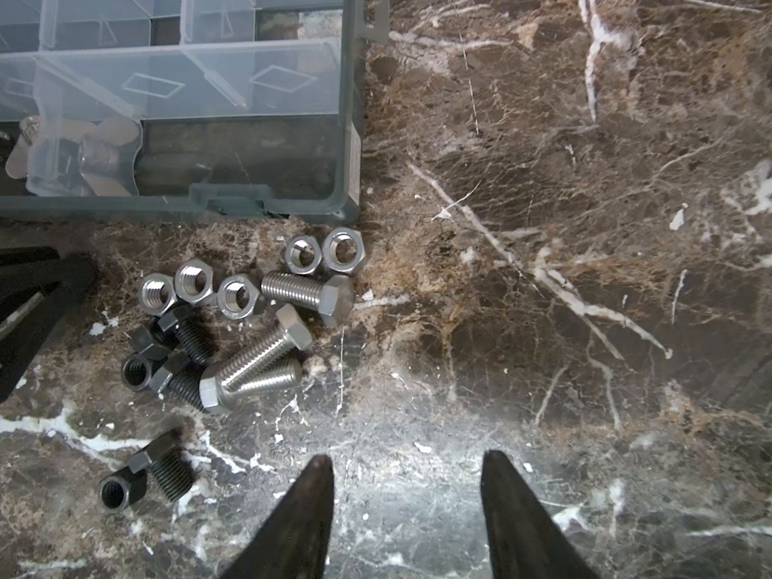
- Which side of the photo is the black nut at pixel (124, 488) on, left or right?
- Left.
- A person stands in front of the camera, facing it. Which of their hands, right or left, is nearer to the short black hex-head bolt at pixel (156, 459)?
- Right.
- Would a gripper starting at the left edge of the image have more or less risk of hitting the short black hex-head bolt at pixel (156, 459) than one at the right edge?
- More.
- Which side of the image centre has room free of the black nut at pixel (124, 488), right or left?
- Right.
